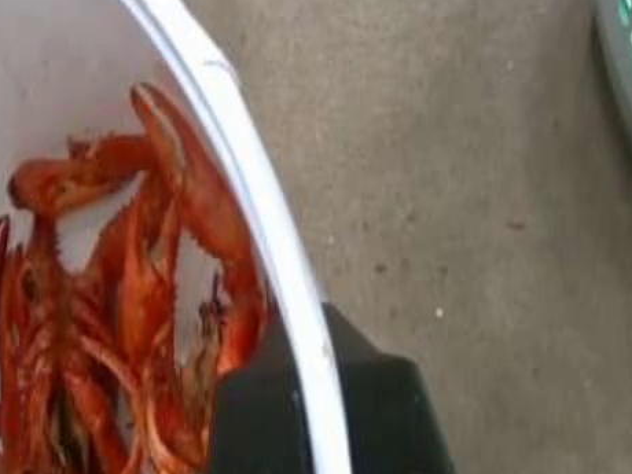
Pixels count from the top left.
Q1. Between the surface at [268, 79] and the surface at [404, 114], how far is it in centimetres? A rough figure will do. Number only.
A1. 20

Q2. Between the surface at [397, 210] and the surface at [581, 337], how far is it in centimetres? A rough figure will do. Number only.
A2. 23

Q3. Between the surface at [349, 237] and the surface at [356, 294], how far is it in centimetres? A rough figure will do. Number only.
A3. 6

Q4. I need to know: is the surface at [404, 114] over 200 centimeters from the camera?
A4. No.

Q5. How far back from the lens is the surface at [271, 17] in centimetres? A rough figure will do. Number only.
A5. 95

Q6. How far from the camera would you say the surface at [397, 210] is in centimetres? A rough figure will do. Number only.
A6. 84

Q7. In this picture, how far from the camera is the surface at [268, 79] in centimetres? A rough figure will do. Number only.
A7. 94

